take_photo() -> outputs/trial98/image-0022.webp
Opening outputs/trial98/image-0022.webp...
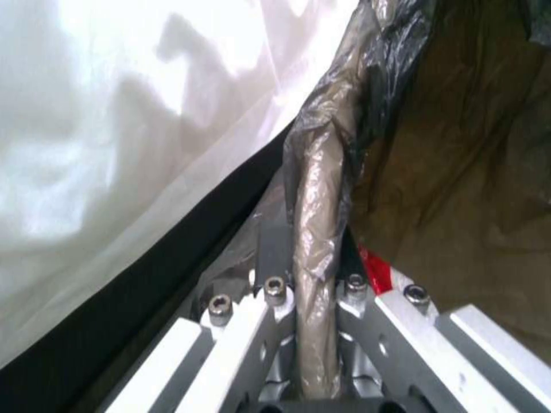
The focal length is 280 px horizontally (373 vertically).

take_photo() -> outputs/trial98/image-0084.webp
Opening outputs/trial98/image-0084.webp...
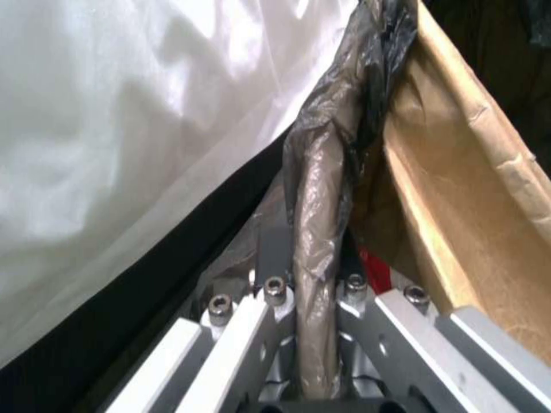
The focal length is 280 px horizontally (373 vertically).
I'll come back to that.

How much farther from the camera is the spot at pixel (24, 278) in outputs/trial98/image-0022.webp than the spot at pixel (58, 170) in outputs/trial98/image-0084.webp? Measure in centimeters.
2.9 cm

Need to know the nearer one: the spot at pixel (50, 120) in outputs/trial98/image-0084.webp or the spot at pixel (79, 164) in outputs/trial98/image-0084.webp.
the spot at pixel (50, 120) in outputs/trial98/image-0084.webp

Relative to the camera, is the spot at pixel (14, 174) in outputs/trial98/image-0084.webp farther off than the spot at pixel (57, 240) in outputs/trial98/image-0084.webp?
no

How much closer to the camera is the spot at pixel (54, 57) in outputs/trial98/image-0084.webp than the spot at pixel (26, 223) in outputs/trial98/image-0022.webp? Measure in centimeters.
2.9 cm

